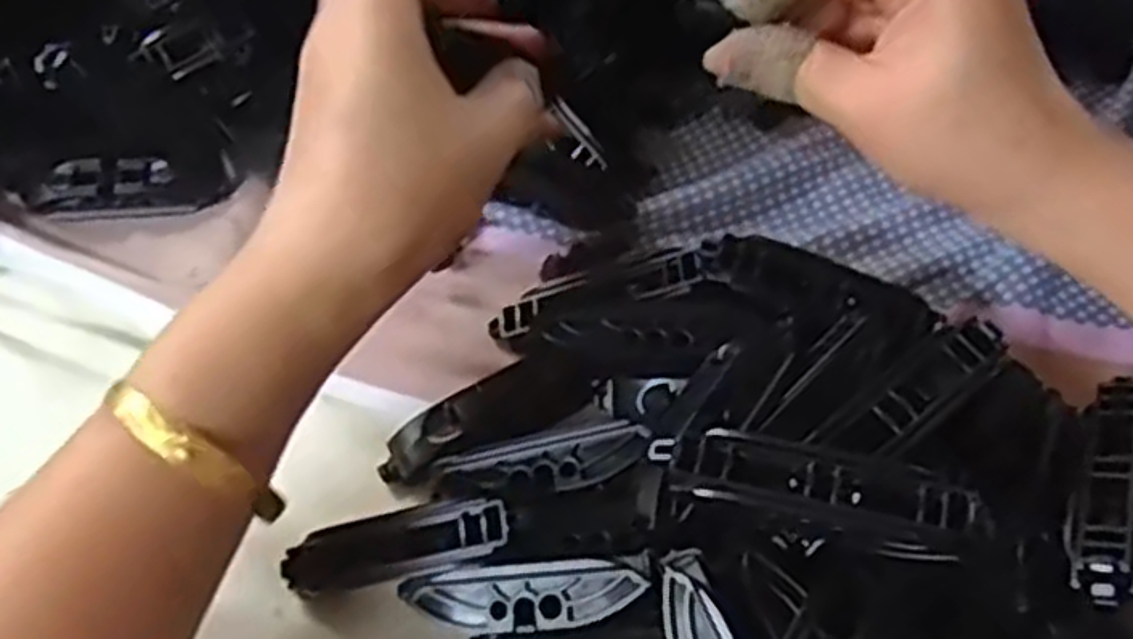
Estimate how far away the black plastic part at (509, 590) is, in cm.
29.1
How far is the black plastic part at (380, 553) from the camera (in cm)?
30.5
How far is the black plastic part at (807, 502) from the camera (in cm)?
25.7
